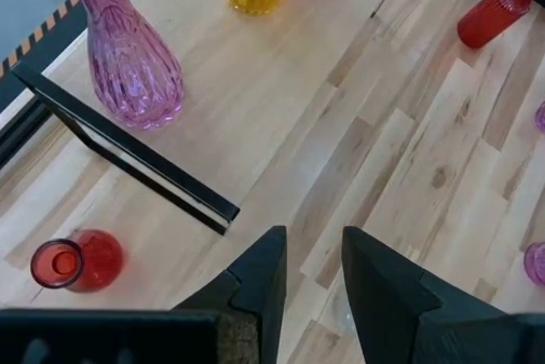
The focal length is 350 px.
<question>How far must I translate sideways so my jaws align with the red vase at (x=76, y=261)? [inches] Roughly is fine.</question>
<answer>Left 8 in</answer>
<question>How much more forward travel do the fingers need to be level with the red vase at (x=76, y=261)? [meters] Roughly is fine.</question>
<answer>0.17 m</answer>
